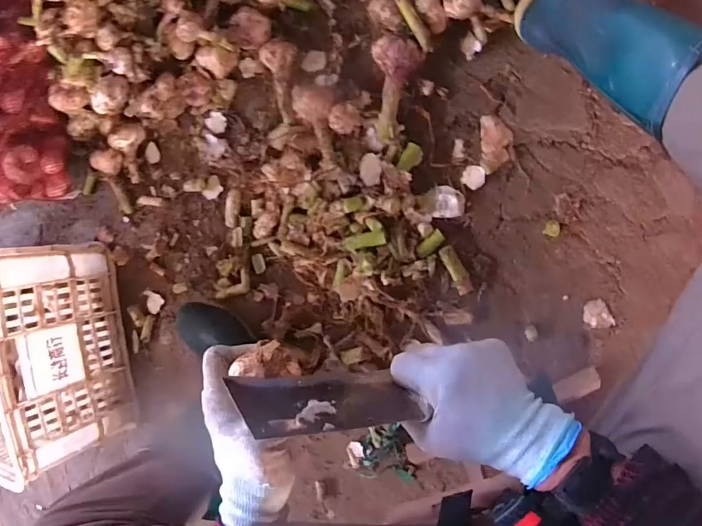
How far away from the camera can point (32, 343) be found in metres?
0.53

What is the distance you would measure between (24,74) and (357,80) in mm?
530

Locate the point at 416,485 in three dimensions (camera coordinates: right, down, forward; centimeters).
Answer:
(10.4, 32.6, 62.6)

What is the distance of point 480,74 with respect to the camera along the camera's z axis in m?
0.56

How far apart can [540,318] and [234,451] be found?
0.44 metres

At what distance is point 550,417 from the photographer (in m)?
0.31

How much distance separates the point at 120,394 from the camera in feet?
2.33

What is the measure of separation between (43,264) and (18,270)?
5.9cm

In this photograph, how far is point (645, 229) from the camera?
52.8 cm

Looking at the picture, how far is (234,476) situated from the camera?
0.879 feet

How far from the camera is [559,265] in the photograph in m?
0.56

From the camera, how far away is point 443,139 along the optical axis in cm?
58.5

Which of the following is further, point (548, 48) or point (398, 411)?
point (548, 48)

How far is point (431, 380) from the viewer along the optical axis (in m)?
0.31

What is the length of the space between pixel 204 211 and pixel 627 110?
1.894ft

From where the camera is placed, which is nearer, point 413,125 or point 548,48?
point 548,48

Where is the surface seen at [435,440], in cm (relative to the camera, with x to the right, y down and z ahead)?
(6.1, 12.3, 30.4)

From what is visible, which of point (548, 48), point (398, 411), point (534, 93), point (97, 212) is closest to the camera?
point (398, 411)

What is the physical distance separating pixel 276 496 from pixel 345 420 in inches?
2.62

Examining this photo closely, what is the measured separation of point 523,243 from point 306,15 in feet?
1.43

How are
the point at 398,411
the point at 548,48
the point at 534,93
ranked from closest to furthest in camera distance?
the point at 398,411, the point at 548,48, the point at 534,93

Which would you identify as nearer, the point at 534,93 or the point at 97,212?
the point at 534,93

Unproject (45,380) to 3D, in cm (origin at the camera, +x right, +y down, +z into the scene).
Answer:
(-43.0, 17.6, 54.5)
